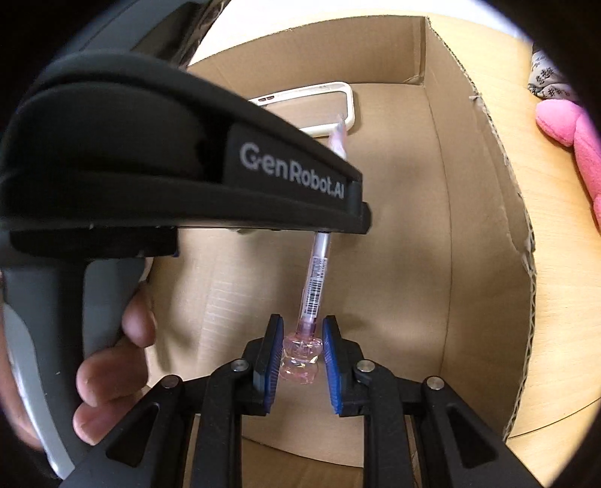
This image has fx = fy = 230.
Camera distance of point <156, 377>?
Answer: 7.1 in
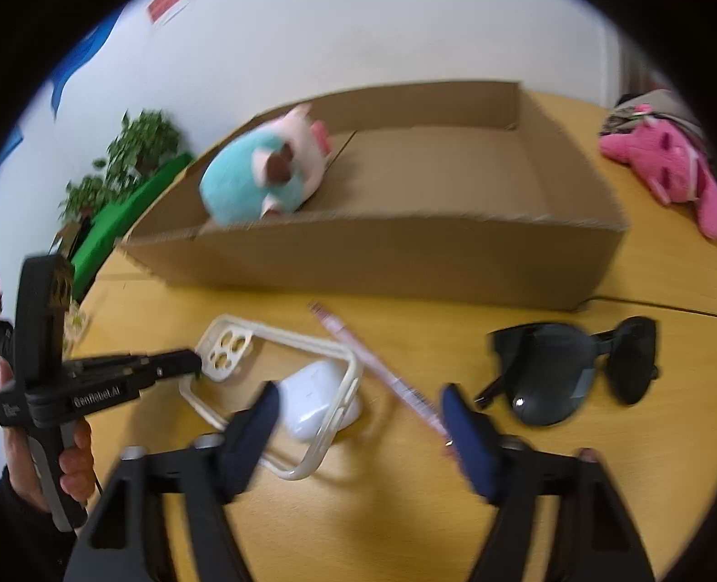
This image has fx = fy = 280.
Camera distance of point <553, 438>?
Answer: 3.9 in
